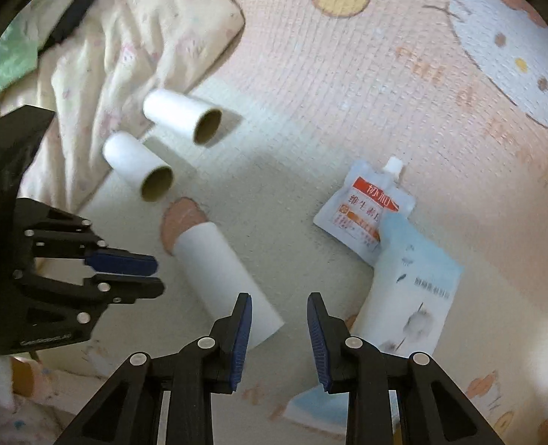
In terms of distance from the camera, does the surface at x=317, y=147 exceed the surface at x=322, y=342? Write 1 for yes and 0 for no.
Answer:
1
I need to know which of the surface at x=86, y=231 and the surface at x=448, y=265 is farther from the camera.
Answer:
The surface at x=448, y=265 is deeper.
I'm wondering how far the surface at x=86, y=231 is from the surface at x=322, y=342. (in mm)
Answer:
It's about 173 mm.
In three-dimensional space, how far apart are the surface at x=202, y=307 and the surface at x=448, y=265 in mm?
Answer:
I'd say 228 mm.
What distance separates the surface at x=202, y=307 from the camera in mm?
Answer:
About 198 mm.
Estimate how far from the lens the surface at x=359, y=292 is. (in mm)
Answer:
195 mm.
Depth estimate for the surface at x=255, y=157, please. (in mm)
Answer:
Its depth is about 236 mm.
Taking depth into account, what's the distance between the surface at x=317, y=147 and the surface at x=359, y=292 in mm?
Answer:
~151 mm
